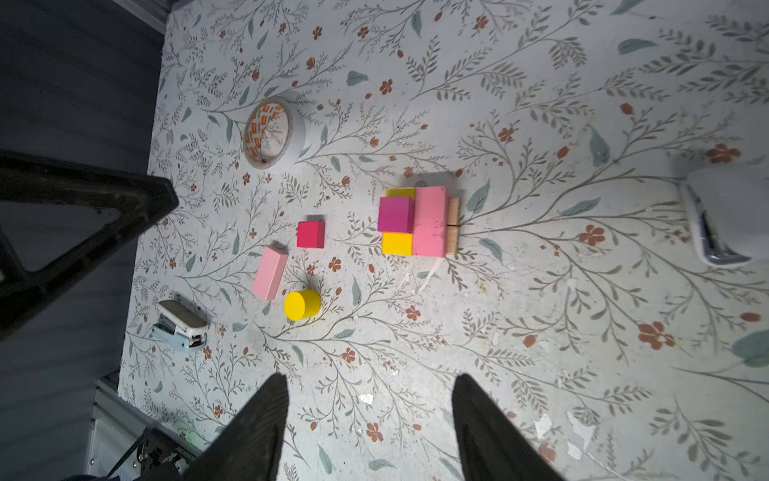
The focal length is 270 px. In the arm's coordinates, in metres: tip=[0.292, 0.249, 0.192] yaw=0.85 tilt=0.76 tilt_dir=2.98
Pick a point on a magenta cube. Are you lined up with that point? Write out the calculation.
Magenta cube: at (396, 207)
Where the gripper would land if lowered vertically: (455, 319)
Error right in the image ≈ -0.038 m
Error up in the image ≈ 0.095 m
Image right, in the arm's axes = (cos(yaw), sin(yaw)) = (cos(0.85), sin(0.85)) = (0.660, 0.751)
Image up, in the arm's axes = (-sin(yaw), cos(yaw)) = (-0.751, 0.660)
Move = error right × image right + error up × image up = -0.038 × (0.660, 0.751) + 0.095 × (-0.751, 0.660) = (-0.096, 0.034) m
Target = tip + move = (0.292, 0.249) + (-0.096, 0.034) = (0.196, 0.283) m
Distance to move = √((-0.096)² + 0.034²) = 0.102 m
Lined up (within 0.02 m)? 0.102 ≥ 0.02, so no
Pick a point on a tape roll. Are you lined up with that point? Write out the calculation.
Tape roll: at (273, 132)
Where the gripper would land if lowered vertically: (455, 319)
Error right in the image ≈ -0.236 m
Error up in the image ≈ 0.229 m
Image right, in the arm's axes = (cos(yaw), sin(yaw)) = (cos(0.85), sin(0.85)) = (0.660, 0.751)
Image up, in the arm's axes = (-sin(yaw), cos(yaw)) = (-0.751, 0.660)
Move = error right × image right + error up × image up = -0.236 × (0.660, 0.751) + 0.229 × (-0.751, 0.660) = (-0.328, -0.026) m
Target = tip + move = (0.292, 0.249) + (-0.328, -0.026) = (-0.036, 0.223) m
Distance to move = √((-0.328)² + (-0.026)²) = 0.329 m
Lined up (within 0.02 m)? 0.329 ≥ 0.02, so no
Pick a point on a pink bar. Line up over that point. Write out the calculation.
Pink bar: at (273, 257)
Where the gripper would land if lowered vertically: (455, 319)
Error right in the image ≈ -0.217 m
Error up in the image ≈ 0.062 m
Image right, in the arm's axes = (cos(yaw), sin(yaw)) = (cos(0.85), sin(0.85)) = (0.660, 0.751)
Image up, in the arm's axes = (-sin(yaw), cos(yaw)) = (-0.751, 0.660)
Move = error right × image right + error up × image up = -0.217 × (0.660, 0.751) + 0.062 × (-0.751, 0.660) = (-0.190, -0.122) m
Target = tip + move = (0.292, 0.249) + (-0.190, -0.122) = (0.102, 0.127) m
Distance to move = √((-0.190)² + (-0.122)²) = 0.226 m
Already lined up (within 0.02 m)? 0.226 ≥ 0.02, so no
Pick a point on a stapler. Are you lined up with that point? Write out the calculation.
Stapler: at (180, 329)
Where the gripper would land if lowered vertically: (455, 319)
Error right in the image ≈ -0.383 m
Error up in the image ≈ -0.030 m
Image right, in the arm's axes = (cos(yaw), sin(yaw)) = (cos(0.85), sin(0.85)) = (0.660, 0.751)
Image up, in the arm's axes = (-sin(yaw), cos(yaw)) = (-0.751, 0.660)
Move = error right × image right + error up × image up = -0.383 × (0.660, 0.751) + (-0.030) × (-0.751, 0.660) = (-0.230, -0.307) m
Target = tip + move = (0.292, 0.249) + (-0.230, -0.307) = (0.062, -0.058) m
Distance to move = √((-0.230)² + (-0.307)²) = 0.384 m
Lined up (within 0.02 m)? 0.384 ≥ 0.02, so no
